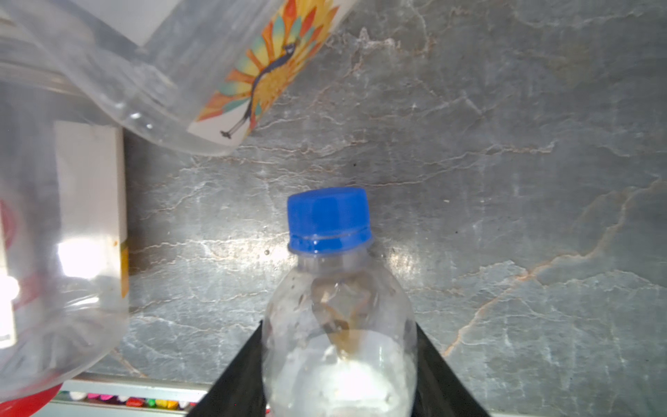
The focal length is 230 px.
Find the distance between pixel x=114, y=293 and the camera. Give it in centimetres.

12.9 centimetres.

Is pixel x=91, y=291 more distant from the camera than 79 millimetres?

Yes.

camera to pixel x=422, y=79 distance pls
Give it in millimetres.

119 millimetres.

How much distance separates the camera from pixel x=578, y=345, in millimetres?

138 millimetres.

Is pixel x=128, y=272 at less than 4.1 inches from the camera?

No.

